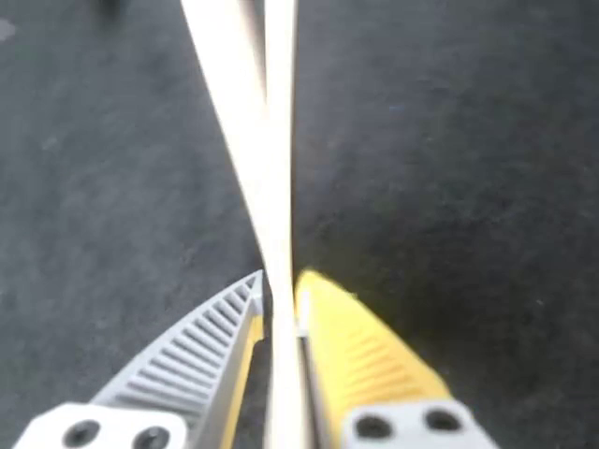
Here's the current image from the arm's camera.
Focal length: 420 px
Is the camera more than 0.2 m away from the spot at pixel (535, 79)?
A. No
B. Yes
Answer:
A. No
